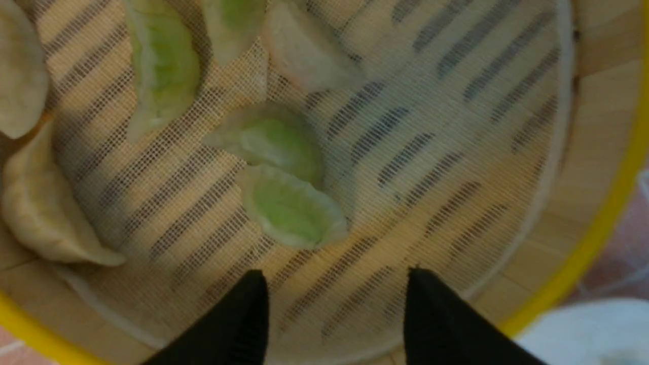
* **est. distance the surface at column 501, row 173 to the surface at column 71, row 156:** 16.3 cm
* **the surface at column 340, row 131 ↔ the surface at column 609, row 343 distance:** 14.8 cm
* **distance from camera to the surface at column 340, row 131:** 17.4 cm
